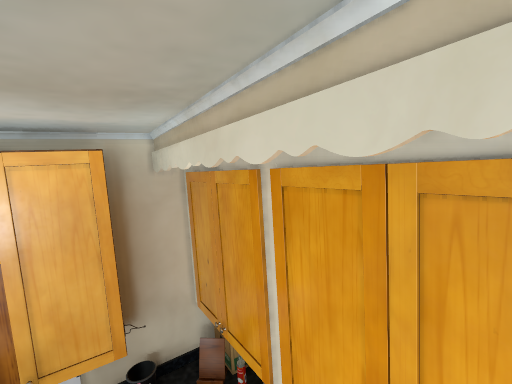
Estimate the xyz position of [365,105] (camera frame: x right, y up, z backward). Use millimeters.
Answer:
(166, 131, -395)

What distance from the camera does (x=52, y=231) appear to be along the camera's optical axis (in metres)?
1.14

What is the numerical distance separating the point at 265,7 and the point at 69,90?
0.62m

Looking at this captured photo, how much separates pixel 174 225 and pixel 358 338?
1354 millimetres

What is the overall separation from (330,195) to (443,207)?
0.27 meters

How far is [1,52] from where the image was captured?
1.594 feet

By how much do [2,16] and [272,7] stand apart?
0.40 metres

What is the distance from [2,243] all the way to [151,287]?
83.4cm

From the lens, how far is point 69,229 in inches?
46.22

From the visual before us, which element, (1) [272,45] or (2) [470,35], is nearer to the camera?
(2) [470,35]

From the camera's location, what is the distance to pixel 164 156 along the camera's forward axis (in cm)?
139.7

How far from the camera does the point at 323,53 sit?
1.556ft

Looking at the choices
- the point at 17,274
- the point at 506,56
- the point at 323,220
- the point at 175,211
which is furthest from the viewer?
the point at 175,211

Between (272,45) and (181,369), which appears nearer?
(272,45)

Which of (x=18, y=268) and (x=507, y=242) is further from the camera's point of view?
(x=18, y=268)

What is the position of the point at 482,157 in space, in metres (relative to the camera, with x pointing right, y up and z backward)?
(0.381, 0.058, -0.438)

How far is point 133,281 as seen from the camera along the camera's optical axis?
1626mm

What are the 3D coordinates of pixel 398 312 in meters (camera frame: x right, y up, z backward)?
(0.312, -0.264, -0.571)

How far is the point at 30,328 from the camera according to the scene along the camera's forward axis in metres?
1.12

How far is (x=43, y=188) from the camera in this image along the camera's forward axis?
111.7 centimetres

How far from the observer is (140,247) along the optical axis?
5.377ft

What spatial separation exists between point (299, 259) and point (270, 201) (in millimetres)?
236

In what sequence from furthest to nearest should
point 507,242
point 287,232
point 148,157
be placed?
1. point 148,157
2. point 287,232
3. point 507,242
